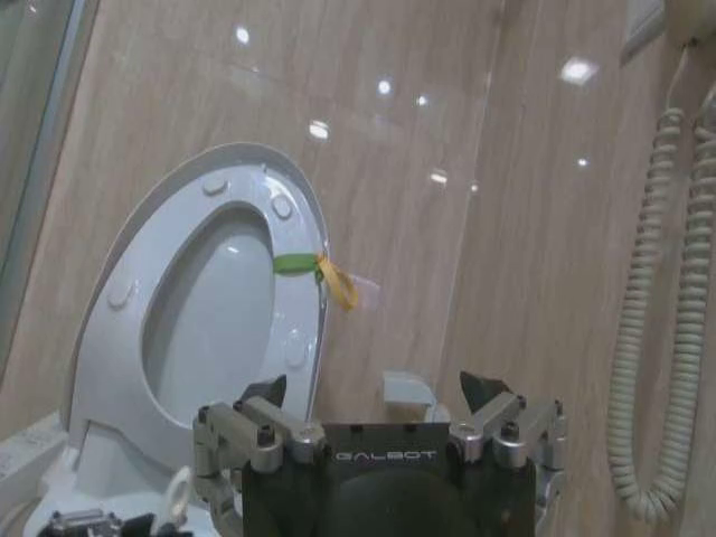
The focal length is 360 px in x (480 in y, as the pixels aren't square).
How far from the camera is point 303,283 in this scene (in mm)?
620

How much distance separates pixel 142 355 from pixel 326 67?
0.702m

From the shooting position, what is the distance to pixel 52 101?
896 mm

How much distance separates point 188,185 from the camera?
680 millimetres

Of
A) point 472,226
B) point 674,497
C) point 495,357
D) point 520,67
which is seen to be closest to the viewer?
point 674,497

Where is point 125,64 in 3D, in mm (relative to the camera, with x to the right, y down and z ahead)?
(-627, -420, 949)

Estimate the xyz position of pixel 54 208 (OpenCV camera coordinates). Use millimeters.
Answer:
(-763, -124, 885)

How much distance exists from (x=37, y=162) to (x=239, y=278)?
0.657 m

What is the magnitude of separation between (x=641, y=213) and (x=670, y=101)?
0.093 meters

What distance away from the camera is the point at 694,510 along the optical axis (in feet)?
0.802

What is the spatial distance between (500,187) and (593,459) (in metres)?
0.497

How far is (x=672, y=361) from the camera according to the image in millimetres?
254

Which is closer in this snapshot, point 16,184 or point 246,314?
point 246,314

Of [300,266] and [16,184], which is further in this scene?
[16,184]

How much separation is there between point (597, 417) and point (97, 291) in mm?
720

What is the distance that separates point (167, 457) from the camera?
51.6cm

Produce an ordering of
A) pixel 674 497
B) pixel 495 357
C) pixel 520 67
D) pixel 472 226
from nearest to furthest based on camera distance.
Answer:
pixel 674 497, pixel 495 357, pixel 520 67, pixel 472 226

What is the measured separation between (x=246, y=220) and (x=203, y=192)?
86mm

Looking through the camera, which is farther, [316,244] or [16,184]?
[16,184]

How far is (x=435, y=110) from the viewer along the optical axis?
3.233 ft

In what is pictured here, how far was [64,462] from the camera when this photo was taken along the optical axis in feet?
1.647

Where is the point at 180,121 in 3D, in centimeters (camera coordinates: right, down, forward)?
(-47.8, -30.4, 94.6)

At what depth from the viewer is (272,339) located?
581 millimetres
